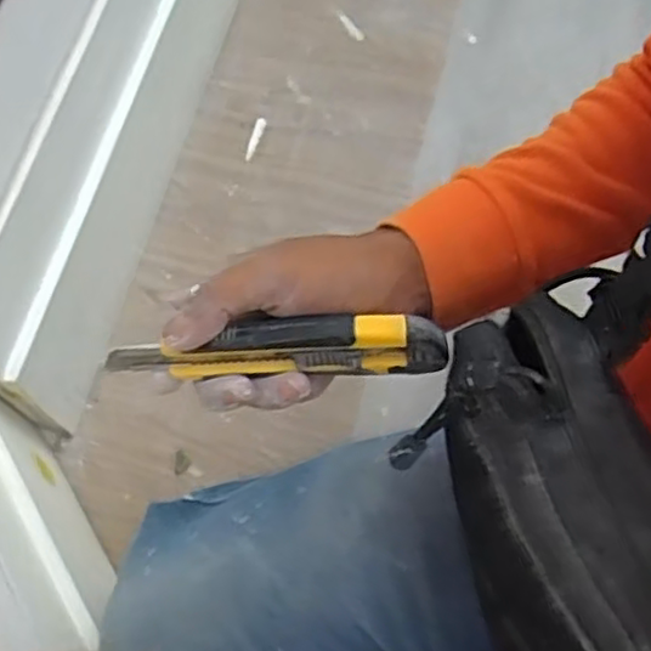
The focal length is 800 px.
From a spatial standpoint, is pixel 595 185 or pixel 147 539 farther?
pixel 147 539

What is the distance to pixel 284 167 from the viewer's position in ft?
3.285

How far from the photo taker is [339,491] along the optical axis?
1.755 ft

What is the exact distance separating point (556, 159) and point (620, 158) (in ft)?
0.116

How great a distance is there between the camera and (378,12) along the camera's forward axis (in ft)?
3.678

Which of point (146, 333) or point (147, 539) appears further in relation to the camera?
point (146, 333)

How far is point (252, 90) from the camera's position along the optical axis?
3.452ft

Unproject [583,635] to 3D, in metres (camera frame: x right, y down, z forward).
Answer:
(0.099, 0.119, 0.309)

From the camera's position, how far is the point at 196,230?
973 mm

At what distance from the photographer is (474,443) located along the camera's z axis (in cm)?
35.7

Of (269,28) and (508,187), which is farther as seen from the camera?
(269,28)

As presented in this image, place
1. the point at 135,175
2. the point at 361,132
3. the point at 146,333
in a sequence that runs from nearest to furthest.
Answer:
1. the point at 146,333
2. the point at 361,132
3. the point at 135,175

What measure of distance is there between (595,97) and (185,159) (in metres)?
0.652

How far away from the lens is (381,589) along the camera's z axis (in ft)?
1.657

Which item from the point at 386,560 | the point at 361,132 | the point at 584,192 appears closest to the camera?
the point at 584,192

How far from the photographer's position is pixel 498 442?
1.147ft

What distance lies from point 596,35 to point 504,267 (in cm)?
84.5

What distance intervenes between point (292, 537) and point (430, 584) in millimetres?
95

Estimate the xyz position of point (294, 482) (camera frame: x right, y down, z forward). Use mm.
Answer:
(-22, 112, 568)

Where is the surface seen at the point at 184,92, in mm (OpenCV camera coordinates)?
(-225, -369, 1260)

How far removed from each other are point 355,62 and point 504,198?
0.732 m

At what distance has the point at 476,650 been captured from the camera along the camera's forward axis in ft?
1.631

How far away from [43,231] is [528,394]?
2.061 feet
